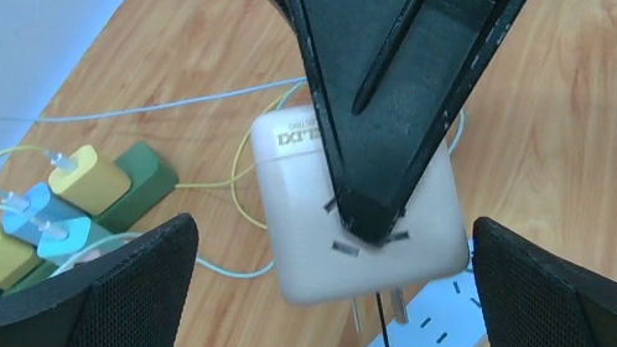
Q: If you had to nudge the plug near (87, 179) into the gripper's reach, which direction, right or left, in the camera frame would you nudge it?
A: right
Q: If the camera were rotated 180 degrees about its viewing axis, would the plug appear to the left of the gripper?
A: no
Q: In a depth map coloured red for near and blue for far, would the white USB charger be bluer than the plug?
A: no
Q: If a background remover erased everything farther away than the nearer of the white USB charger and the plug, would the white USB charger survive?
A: yes
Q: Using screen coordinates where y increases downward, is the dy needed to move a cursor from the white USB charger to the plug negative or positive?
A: negative
